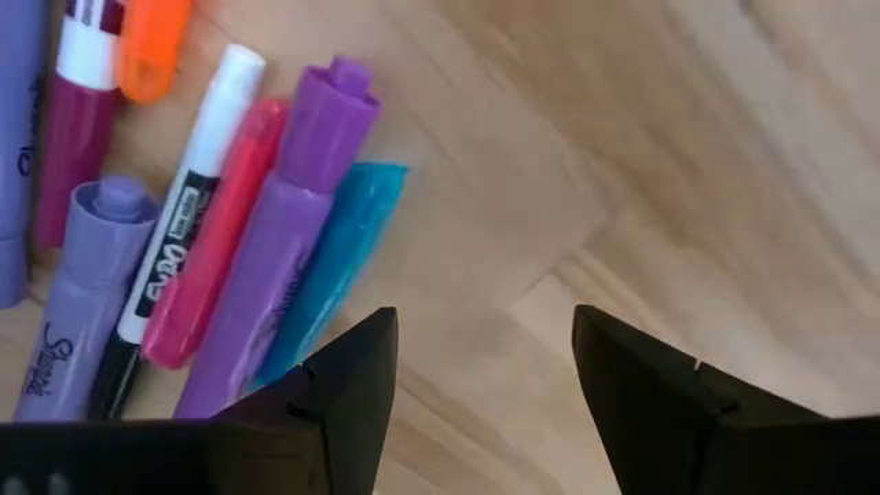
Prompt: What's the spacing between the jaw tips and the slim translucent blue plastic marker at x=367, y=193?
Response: Looks like 4 cm.

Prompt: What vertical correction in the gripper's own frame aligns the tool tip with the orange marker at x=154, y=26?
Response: Move the gripper 7 cm up.

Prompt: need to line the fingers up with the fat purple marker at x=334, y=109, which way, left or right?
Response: Left, as far as I can tell.

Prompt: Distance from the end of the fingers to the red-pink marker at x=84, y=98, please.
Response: roughly 11 cm

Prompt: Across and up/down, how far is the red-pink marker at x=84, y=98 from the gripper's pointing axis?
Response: You'd move 9 cm left and 5 cm up.

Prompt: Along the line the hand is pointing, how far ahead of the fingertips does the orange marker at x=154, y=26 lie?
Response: 1 cm forward.

